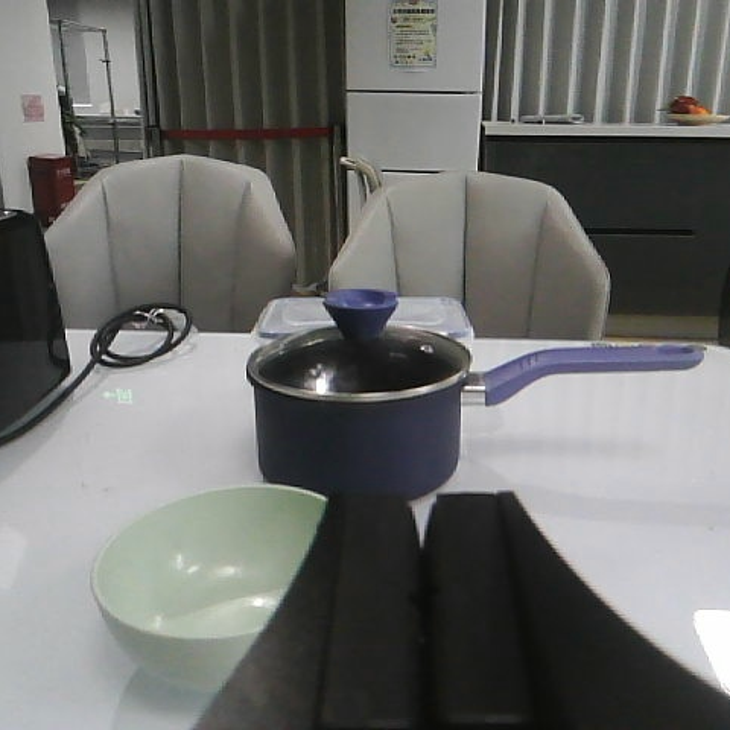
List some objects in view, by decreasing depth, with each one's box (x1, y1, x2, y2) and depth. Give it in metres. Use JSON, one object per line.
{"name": "beige chair", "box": [46, 155, 295, 332], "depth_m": 1.541}
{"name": "beige chair", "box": [328, 172, 610, 339], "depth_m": 1.339}
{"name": "dark blue pot", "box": [254, 383, 461, 499], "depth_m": 0.527}
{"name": "light green bowl", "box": [91, 485, 325, 692], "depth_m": 0.456}

